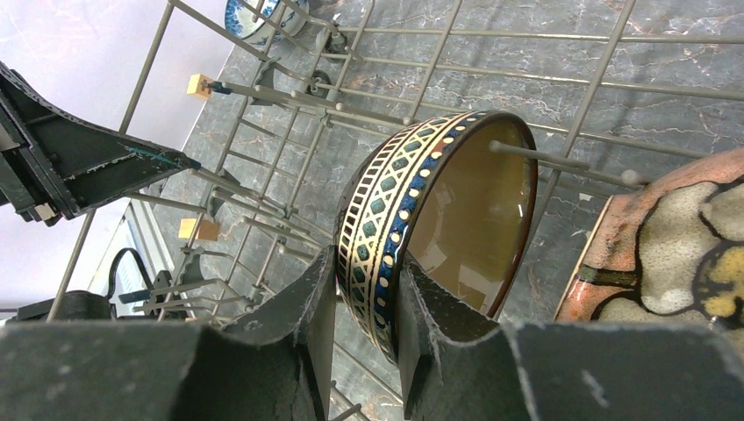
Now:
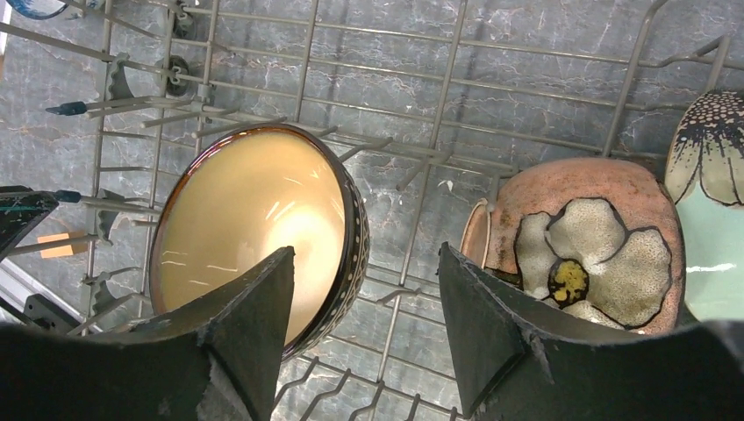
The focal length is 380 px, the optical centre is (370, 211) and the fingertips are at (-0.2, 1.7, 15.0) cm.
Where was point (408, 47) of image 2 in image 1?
[562, 67]
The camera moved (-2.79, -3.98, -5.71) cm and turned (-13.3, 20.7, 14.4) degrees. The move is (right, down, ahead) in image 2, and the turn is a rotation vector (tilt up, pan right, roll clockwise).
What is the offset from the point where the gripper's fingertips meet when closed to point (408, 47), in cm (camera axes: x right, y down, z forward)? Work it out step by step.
Match in image 1: (562, 67)
Lens distortion: small
Without the rotation = (562, 67) rotated by (13.3, -20.7, -14.4) degrees = (373, -55)
Parallax in y = -55 - 47 = -102 px
Pixels from centre = -55 - 211 = -266 px
Depth = (focal length · move down - pixels from centre · move ahead) / parallax = (380 · (-3.98) - (-266) · (-5.71)) / (-102) = (-1512.4 - 1518.86) / (-102) = -3031.26 / (-102) = 29.7 cm
Right of the camera = (x - centre x) · depth / focal length = (408 - 370) · 29.7 / 380 = 3.0 cm
Down from the camera = (y - centre y) · depth / focal length = (47 - 211) · 29.7 / 380 = -12.8 cm
Offset = (right, down, depth) - fingertips = (3.0, -12.8, 29.7) - (-0.2, 1.7, 15.0) = (3.2, -14.5, 14.7) cm
If I closed now, would that point be between the fingertips? no
